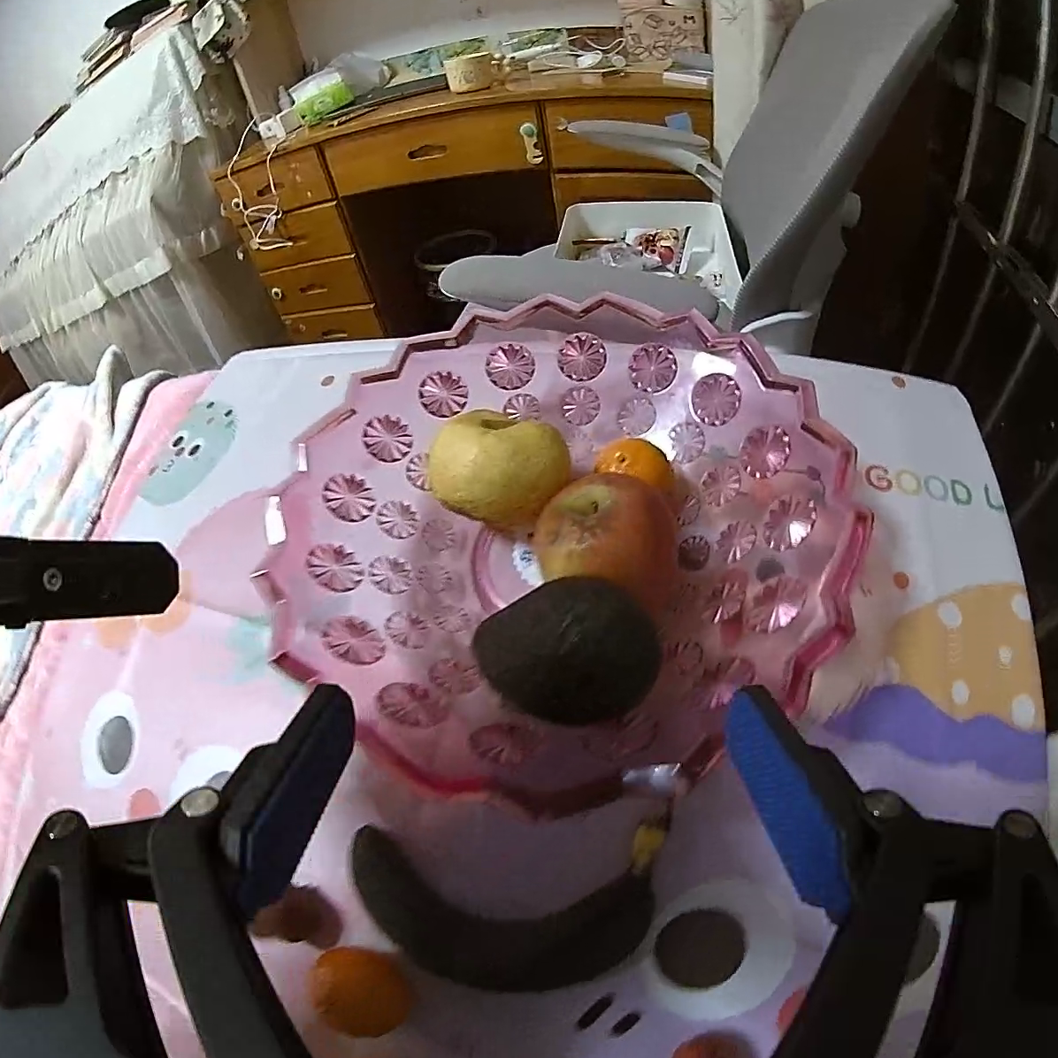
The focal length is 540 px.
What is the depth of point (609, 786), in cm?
15.9
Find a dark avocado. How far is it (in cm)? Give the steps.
Pixel: (574, 650)
Endpoints: (533, 590), (611, 720)
Size in pixels = √((611 − 533)² + (720 − 590)²) = 152 px
Real size ≈ 5.4 cm
Distance from the camera = focal length × real size ÷ size in pixels = 540 × 5.4 ÷ 152 = 19.2 cm
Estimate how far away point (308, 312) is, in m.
1.287
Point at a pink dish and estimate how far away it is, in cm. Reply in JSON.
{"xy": [378, 582], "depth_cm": 26.0}
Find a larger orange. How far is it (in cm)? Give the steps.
Pixel: (638, 458)
Endpoints: (602, 450), (673, 472)
Size in pixels = √((673 − 602)² + (472 − 450)²) = 74 px
Real size ≈ 3.8 cm
Distance from the camera = focal length × real size ÷ size in pixels = 540 × 3.8 ÷ 74 = 27.7 cm
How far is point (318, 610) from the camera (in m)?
0.228
